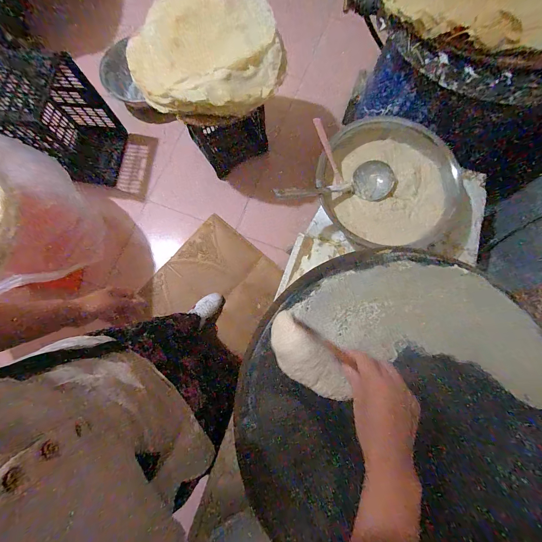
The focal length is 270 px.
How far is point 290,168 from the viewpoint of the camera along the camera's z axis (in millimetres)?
1331

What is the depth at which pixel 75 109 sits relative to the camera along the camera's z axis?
3.939ft

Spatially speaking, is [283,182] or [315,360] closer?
[315,360]

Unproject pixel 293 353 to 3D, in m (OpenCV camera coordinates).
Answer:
(0.033, 0.121, 0.400)

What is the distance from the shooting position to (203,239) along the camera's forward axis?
132.0cm

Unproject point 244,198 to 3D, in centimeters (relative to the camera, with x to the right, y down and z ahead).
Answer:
(-13.4, -36.8, 139.8)

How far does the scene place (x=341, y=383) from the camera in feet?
1.33

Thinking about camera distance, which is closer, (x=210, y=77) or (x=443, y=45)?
(x=443, y=45)

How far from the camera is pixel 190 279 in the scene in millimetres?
1268

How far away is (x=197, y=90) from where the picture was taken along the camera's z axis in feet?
2.90

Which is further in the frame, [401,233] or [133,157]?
[133,157]

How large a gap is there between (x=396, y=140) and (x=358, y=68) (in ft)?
2.43

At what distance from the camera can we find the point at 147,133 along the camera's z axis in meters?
1.33

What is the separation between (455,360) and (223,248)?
1.06m

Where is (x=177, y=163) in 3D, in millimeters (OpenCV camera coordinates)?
(-466, -534, 1365)

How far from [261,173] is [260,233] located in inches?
11.84

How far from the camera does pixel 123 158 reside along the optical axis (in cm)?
133.2

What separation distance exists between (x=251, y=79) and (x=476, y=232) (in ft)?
2.73

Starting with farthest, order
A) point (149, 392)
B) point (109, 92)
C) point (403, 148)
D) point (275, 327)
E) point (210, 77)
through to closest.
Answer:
point (109, 92) > point (210, 77) > point (403, 148) > point (149, 392) > point (275, 327)

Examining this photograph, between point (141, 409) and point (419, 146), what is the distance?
2.999ft

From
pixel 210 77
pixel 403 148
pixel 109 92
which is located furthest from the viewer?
pixel 109 92

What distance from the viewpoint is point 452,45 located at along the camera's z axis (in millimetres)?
613

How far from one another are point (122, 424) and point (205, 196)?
1.20 metres
